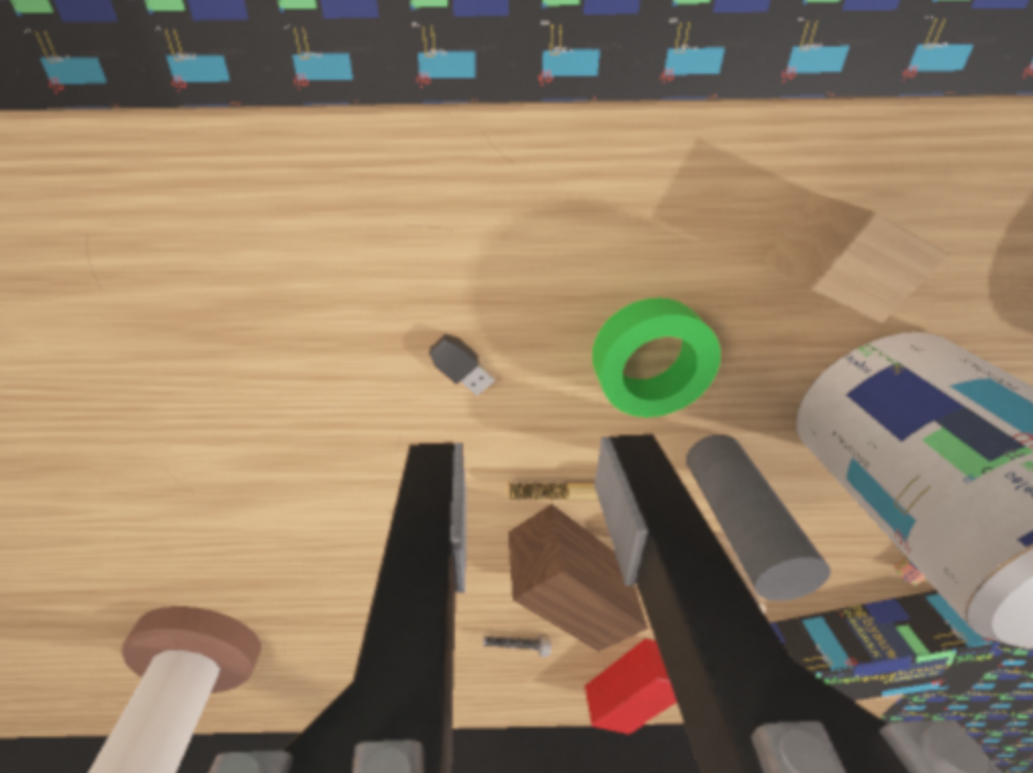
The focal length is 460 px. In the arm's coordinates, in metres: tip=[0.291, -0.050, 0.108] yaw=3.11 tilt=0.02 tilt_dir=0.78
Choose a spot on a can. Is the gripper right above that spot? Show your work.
Can: at (985, 488)
Where the gripper would land: (504, 277)
Error right in the image ~ 0.153 m
Error up in the image ~ -0.045 m
Image right, in the arm's axes = (cos(yaw), sin(yaw)) = (cos(3.11), sin(3.11)) = (-1.000, 0.032)
Image up, in the arm's axes = (-sin(yaw), cos(yaw)) = (-0.032, -1.000)
Move = error right * image right + error up * image up = 0.153 * (-1.000, 0.032) + (-0.045) * (-0.032, -1.000) = (-0.152, 0.050) m
Target = tip + move = (0.291, -0.050) + (-0.152, 0.050) = (0.139, 0.000) m
Length of the move = sqrt((-0.152)**2 + 0.050**2) = 0.160 m
Lined up (within 0.02 m)? 0.160 >= 0.02, so no
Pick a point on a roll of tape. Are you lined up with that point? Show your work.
Roll of tape: at (668, 382)
Where the gripper would land: (504, 277)
Error right in the image ~ 0.076 m
Error up in the image ~ -0.049 m
Image right, in the arm's axes = (cos(yaw), sin(yaw)) = (cos(3.11), sin(3.11)) = (-1.000, 0.032)
Image up, in the arm's axes = (-sin(yaw), cos(yaw)) = (-0.032, -1.000)
Move = error right * image right + error up * image up = 0.076 * (-1.000, 0.032) + (-0.049) * (-0.032, -1.000) = (-0.074, 0.051) m
Target = tip + move = (0.291, -0.050) + (-0.074, 0.051) = (0.217, 0.001) m
Length of the move = sqrt((-0.074)**2 + 0.051**2) = 0.090 m
Lined up (within 0.02 m)? 0.090 >= 0.02, so no
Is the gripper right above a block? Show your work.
Block: at (572, 580)
Where the gripper would land: (504, 277)
Error right in the image ~ 0.033 m
Error up in the image ~ -0.145 m
Image right, in the arm's axes = (cos(yaw), sin(yaw)) = (cos(3.11), sin(3.11)) = (-1.000, 0.032)
Image up, in the arm's axes = (-sin(yaw), cos(yaw)) = (-0.032, -1.000)
Move = error right * image right + error up * image up = 0.033 * (-1.000, 0.032) + (-0.145) * (-0.032, -1.000) = (-0.028, 0.146) m
Target = tip + move = (0.291, -0.050) + (-0.028, 0.146) = (0.263, 0.096) m
Length of the move = sqrt((-0.028)**2 + 0.146**2) = 0.149 m
Lined up (within 0.02 m)? 0.149 >= 0.02, so no
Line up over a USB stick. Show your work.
USB stick: at (460, 364)
Where the gripper would land: (504, 277)
Error right in the image ~ -0.020 m
Error up in the image ~ -0.036 m
Image right, in the arm's axes = (cos(yaw), sin(yaw)) = (cos(3.11), sin(3.11)) = (-1.000, 0.032)
Image up, in the arm's axes = (-sin(yaw), cos(yaw)) = (-0.032, -1.000)
Move = error right * image right + error up * image up = -0.020 * (-1.000, 0.032) + (-0.036) * (-0.032, -1.000) = (0.021, 0.035) m
Target = tip + move = (0.291, -0.050) + (0.021, 0.035) = (0.312, -0.015) m
Length of the move = sqrt(0.021**2 + 0.035**2) = 0.041 m
Lined up before the move (within 0.02 m)? 0.041 >= 0.02, so no
